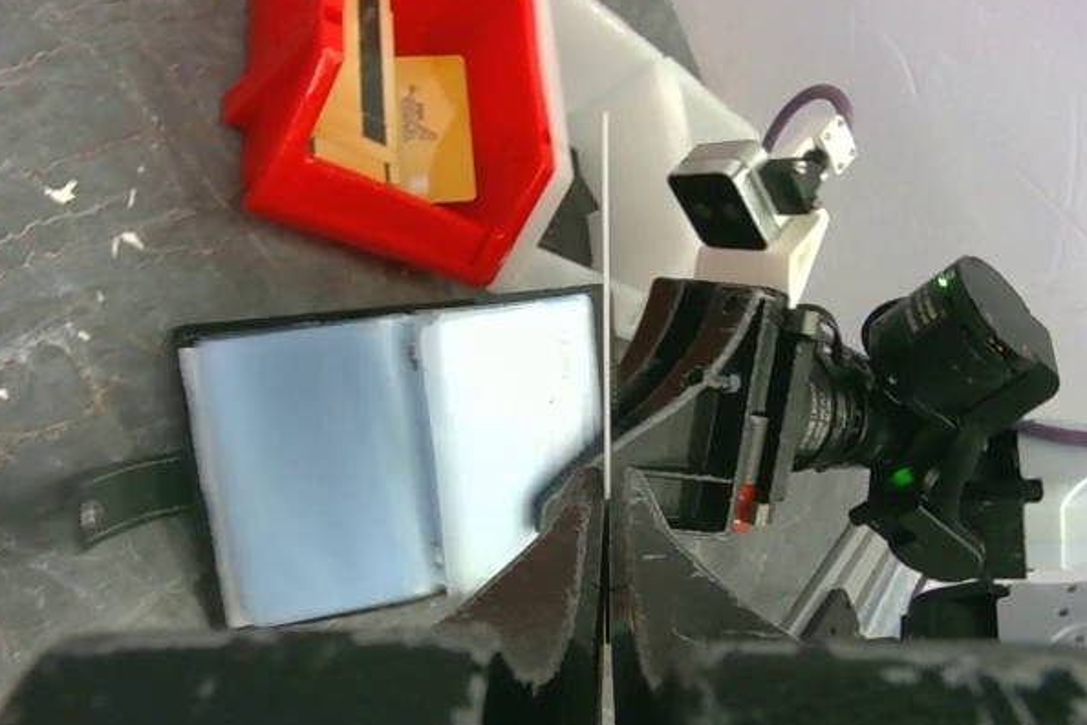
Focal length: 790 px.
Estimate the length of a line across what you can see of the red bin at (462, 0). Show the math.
Real span ≈ 13.7 cm
Edges: (226, 117), (546, 117)
Span in pixels = 546 - 226 = 320 px
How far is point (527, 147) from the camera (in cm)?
36.9
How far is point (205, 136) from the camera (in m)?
0.319
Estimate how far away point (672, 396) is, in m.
0.302
